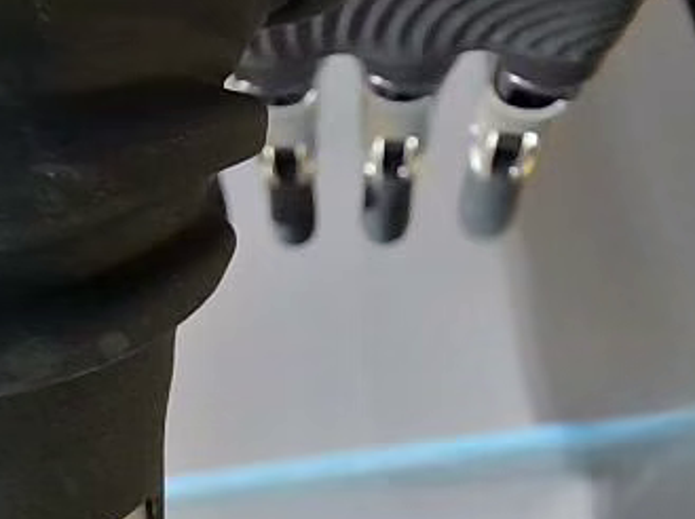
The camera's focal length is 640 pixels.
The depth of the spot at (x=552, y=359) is 21.9 in.
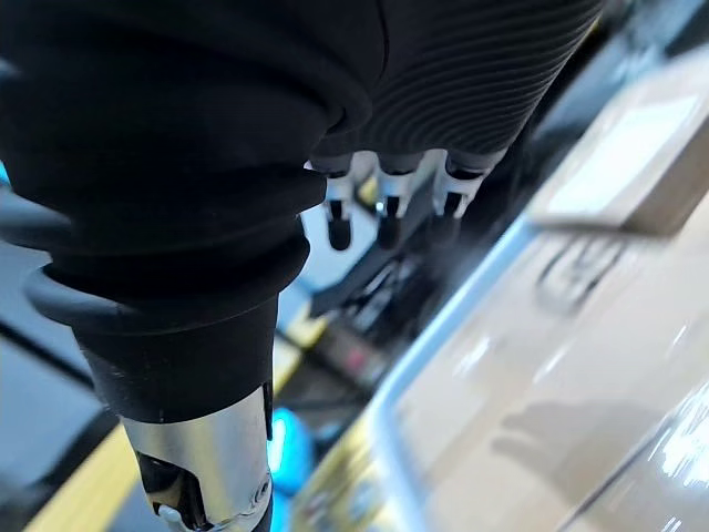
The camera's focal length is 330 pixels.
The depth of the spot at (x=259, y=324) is 2.8 in.
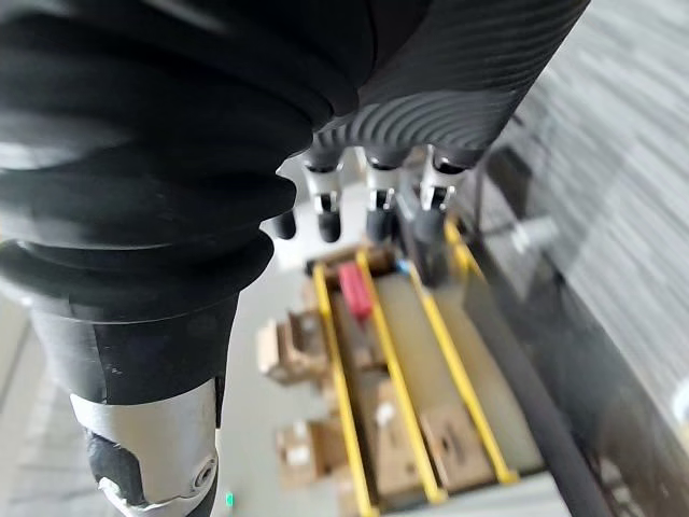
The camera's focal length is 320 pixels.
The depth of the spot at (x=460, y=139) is 3.4 in.
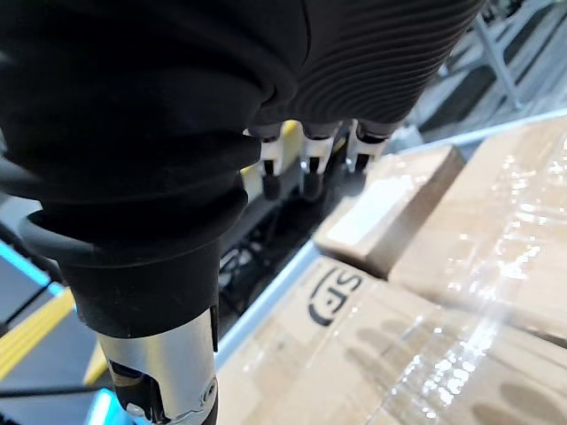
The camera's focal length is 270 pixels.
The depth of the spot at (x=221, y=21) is 1.8 in.
